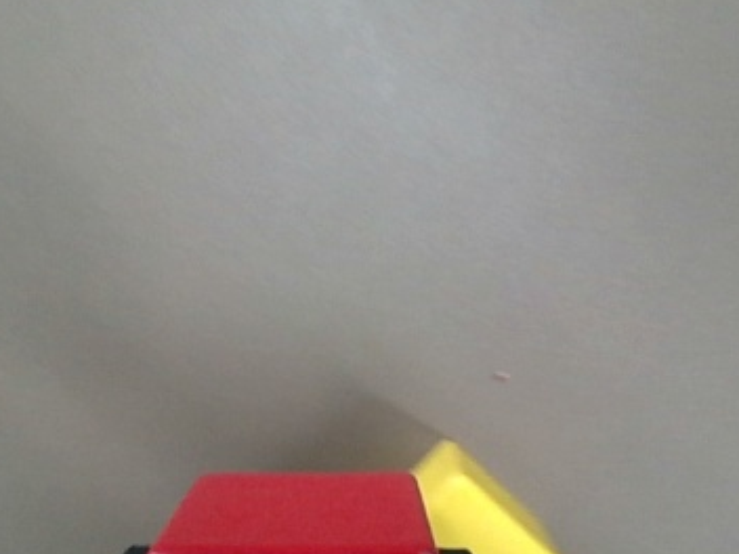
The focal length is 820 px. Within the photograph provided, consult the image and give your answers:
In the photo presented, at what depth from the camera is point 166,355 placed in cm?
30.9

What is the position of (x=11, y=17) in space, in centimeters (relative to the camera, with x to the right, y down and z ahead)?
(-13.6, -9.8, 30.4)

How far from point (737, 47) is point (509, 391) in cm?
15.2

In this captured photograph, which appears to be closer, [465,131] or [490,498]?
[490,498]

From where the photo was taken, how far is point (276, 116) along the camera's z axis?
30.5 centimetres

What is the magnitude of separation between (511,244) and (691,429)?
97 millimetres

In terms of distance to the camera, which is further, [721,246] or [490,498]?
[721,246]

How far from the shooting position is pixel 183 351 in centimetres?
30.9

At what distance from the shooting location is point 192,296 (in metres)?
0.308

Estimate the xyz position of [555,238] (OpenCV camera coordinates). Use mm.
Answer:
(69, -14, 305)

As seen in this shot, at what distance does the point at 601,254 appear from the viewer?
305 mm

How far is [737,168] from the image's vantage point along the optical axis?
303 millimetres

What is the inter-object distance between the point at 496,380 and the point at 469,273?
0.042 meters

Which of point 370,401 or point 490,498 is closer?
point 490,498

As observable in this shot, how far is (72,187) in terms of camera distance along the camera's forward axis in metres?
0.307

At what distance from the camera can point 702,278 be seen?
30.5 centimetres

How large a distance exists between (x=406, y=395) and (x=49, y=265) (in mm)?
145

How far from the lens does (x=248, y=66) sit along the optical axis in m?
0.304

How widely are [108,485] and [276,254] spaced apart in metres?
0.111

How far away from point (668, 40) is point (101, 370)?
0.806ft

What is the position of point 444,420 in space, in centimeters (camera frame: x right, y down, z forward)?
(2.8, 5.5, 30.9)
